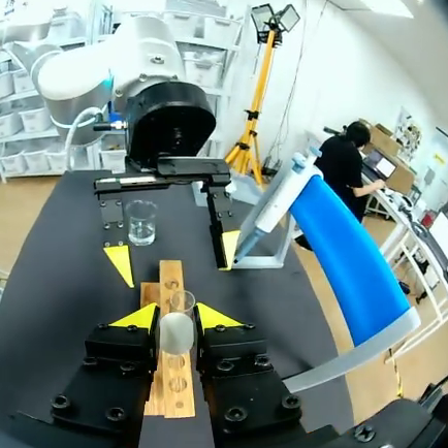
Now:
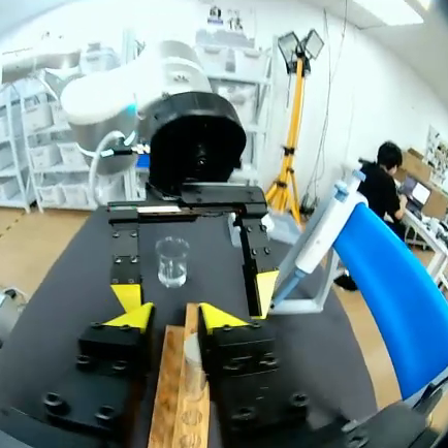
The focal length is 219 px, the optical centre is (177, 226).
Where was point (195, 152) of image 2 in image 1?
[172, 134]
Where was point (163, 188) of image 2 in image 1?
[141, 161]
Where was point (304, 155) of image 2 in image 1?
[267, 121]
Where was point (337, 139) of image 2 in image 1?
[302, 107]
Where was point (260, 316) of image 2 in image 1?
[226, 268]
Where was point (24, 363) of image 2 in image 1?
[16, 337]
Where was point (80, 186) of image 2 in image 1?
[42, 152]
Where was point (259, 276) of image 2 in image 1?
[224, 235]
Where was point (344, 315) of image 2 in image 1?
[303, 272]
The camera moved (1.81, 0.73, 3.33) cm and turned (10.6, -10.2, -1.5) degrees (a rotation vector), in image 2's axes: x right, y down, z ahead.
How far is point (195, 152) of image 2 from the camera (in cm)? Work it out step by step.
Match in image 1: (172, 134)
Lens distortion: too large to triangulate
Depth ≈ 13.7 cm
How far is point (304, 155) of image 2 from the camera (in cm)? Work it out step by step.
Match in image 1: (267, 121)
Lens distortion: too large to triangulate
Depth ≈ 202.6 cm
